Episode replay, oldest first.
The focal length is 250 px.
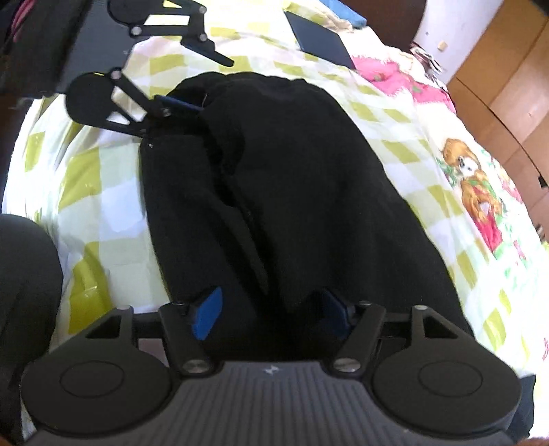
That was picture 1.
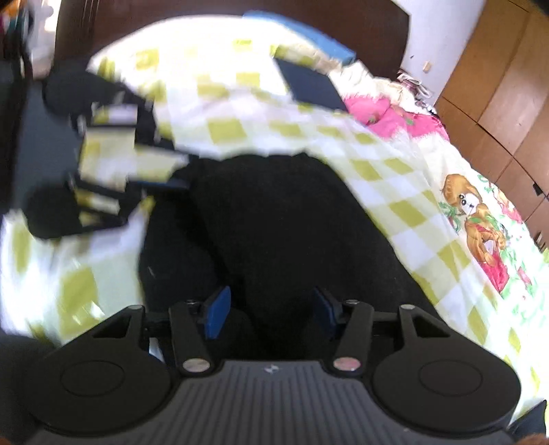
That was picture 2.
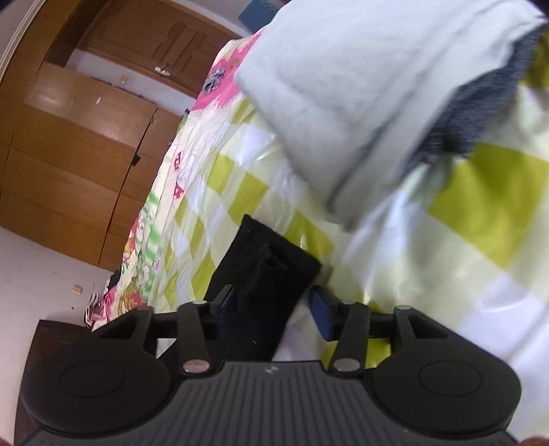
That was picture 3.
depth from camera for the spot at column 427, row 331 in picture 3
6.9 centimetres
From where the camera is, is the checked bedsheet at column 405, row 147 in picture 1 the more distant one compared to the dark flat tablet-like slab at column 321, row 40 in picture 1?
nope
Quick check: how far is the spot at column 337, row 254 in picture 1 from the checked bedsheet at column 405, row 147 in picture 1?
31.8 centimetres
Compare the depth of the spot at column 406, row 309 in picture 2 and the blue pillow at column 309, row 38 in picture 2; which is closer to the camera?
the spot at column 406, row 309 in picture 2
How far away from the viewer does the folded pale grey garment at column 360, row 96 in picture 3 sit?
10.5 centimetres
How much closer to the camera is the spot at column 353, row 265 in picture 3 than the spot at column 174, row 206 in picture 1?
3.1 centimetres
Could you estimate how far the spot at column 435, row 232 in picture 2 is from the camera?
33.9 centimetres
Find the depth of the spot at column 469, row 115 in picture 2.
144.9 centimetres
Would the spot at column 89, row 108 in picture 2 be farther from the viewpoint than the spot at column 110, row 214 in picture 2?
nope
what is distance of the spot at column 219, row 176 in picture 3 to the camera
35.7 centimetres
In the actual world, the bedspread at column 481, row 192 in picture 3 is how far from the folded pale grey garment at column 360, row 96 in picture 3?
7.4 centimetres
